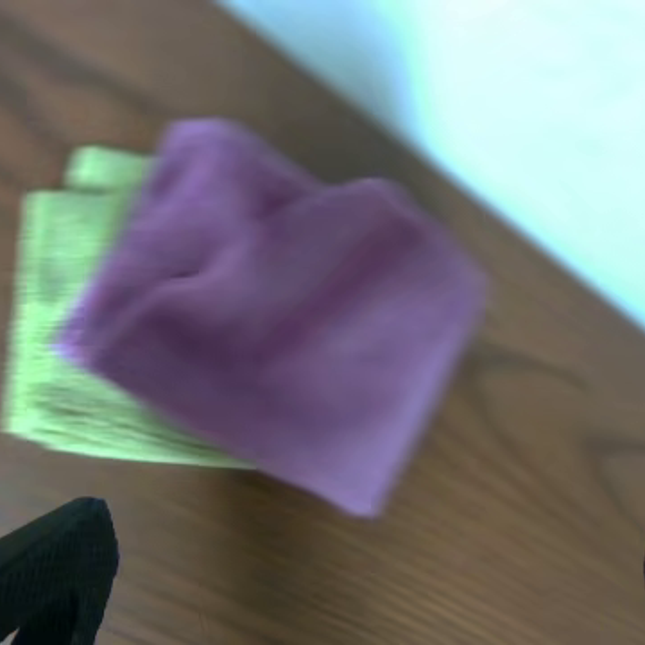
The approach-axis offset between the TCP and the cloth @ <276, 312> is 12.2 cm.
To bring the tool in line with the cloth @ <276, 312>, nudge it left.
